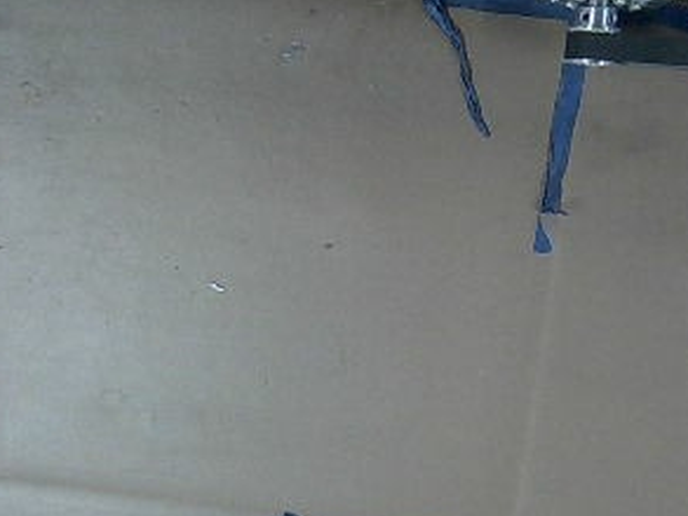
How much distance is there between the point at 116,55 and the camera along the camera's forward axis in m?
0.479

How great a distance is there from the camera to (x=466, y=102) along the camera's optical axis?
0.466 meters

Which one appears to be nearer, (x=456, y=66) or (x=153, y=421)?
(x=456, y=66)

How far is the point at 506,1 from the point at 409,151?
7.3 cm

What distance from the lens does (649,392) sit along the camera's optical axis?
1.550 feet

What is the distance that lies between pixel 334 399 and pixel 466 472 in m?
0.068

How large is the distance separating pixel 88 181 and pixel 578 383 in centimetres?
23.3

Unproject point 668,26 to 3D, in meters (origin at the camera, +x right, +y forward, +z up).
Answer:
(0.119, 0.405, 0.085)

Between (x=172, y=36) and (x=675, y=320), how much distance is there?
0.247 meters

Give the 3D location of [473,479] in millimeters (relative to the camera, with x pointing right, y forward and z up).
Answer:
(58, 485, -100)

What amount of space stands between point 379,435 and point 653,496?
12.6 cm

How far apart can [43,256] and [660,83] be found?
0.277 meters

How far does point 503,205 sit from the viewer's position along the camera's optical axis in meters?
0.470

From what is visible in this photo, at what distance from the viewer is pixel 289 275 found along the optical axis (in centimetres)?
48.3

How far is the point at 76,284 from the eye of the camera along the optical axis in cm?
49.3

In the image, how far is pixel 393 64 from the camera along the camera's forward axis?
0.468 m

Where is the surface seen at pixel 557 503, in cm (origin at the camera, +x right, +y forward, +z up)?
(9.6, 48.2, -11.1)

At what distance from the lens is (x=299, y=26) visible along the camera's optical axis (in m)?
0.470

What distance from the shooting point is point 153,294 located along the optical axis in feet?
1.607

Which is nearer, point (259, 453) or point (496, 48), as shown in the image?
point (496, 48)

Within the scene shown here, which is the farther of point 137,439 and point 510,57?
point 137,439
